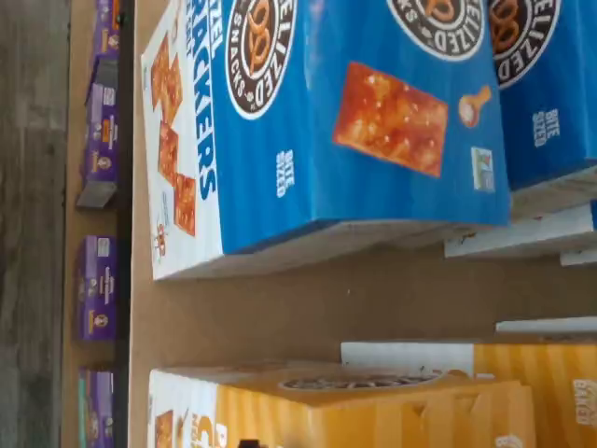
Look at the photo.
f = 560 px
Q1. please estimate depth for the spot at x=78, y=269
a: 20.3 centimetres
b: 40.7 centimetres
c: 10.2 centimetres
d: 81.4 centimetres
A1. d

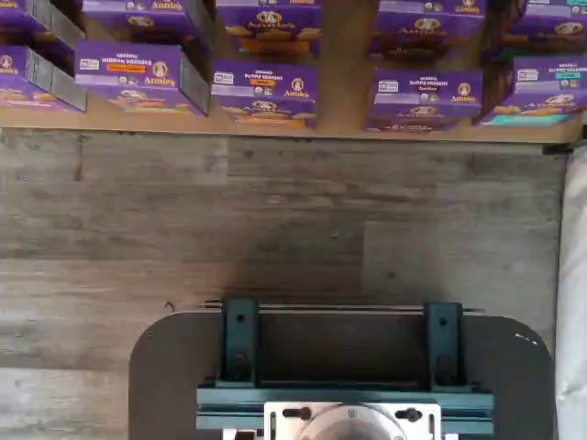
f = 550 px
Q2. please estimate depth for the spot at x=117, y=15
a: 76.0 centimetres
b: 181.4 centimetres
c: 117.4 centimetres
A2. a

